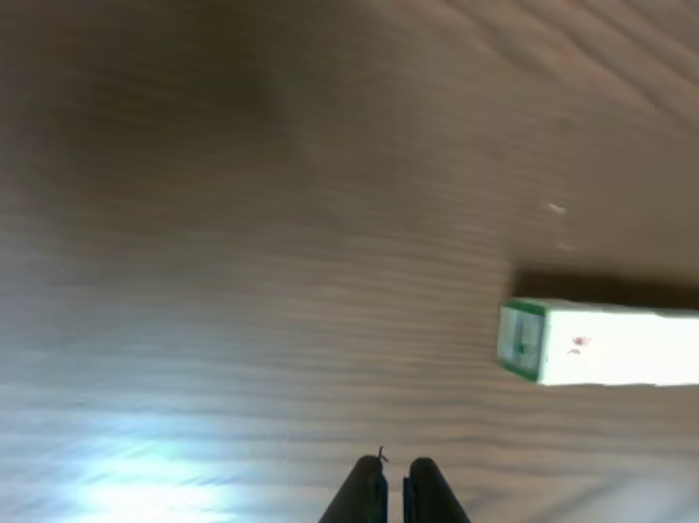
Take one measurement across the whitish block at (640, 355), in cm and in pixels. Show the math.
True span ≈ 3.2 cm
Edge pixels: (639, 383), (644, 308)
Span in the image = √((644 - 639)² + (383 - 308)²) = 75 px
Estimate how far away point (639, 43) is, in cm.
23.8
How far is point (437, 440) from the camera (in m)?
0.22
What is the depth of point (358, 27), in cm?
18.3
